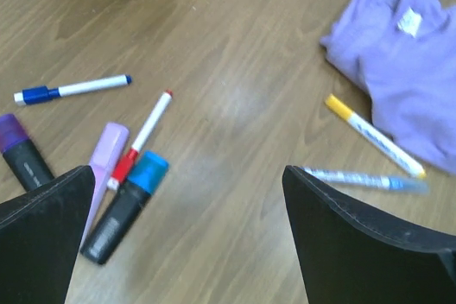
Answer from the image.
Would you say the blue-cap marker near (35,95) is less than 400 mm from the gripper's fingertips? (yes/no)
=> Yes
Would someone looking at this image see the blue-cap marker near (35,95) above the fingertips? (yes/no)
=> Yes
